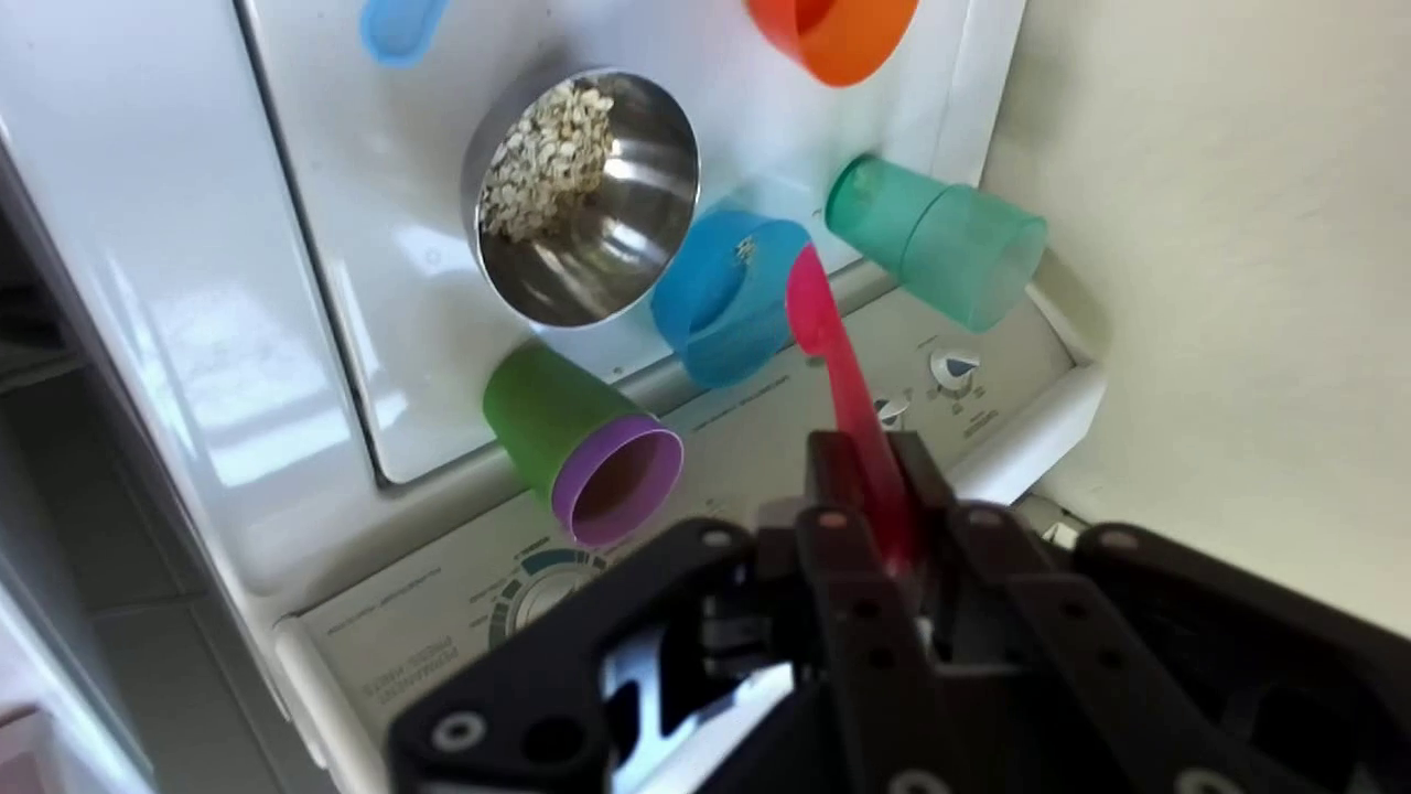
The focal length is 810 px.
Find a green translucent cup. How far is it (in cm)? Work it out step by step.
Pixel: (948, 235)
Edges: (832, 188), (1024, 284)
Size in the image = sqrt((1024 - 832)**2 + (284 - 188)**2) = 215 px
Actual size ~ 15.2 cm
Distance = focal length * actual size / size in the image = 810 * 15.2 / 215 = 57.3 cm
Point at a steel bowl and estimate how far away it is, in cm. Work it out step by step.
Pixel: (570, 277)
Edges: (580, 71), (580, 326)
Size in the image = 326 - 71 = 255 px
Actual size ~ 11.9 cm
Distance = focal length * actual size / size in the image = 810 * 11.9 / 255 = 37.8 cm
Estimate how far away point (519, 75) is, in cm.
37.8
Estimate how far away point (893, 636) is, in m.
0.092
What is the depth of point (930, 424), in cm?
64.1
